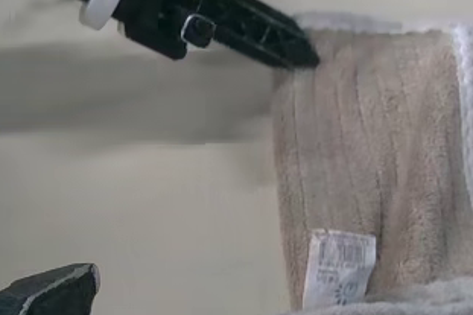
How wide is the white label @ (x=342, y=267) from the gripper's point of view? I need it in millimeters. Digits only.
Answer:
27
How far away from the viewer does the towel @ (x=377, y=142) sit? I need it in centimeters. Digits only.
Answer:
29.3
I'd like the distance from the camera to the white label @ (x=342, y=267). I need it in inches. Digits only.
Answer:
10.0
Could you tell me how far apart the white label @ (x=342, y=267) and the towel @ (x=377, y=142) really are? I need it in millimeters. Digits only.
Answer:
73
